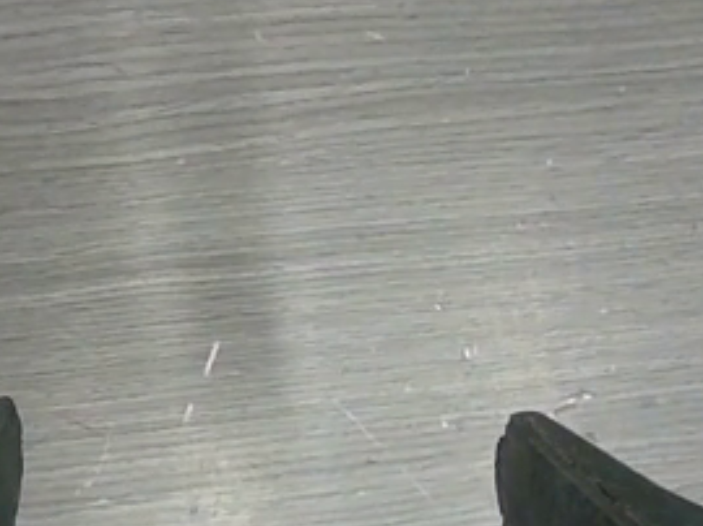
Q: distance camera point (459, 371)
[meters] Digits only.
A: 0.313
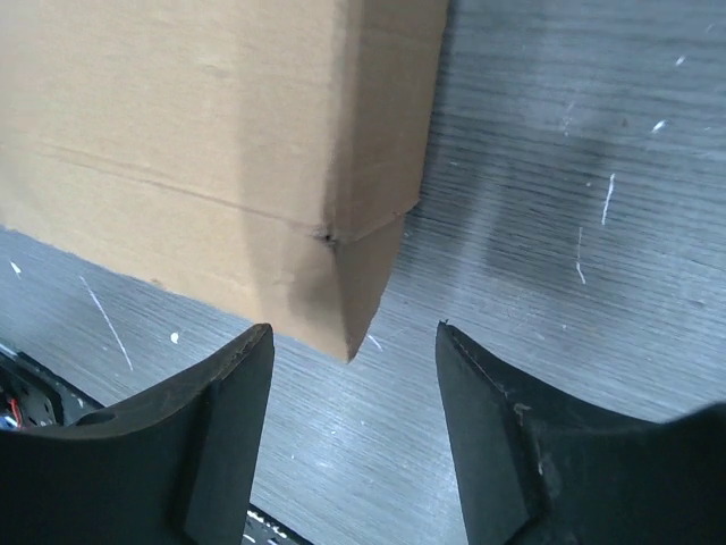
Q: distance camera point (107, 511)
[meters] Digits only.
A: 0.057
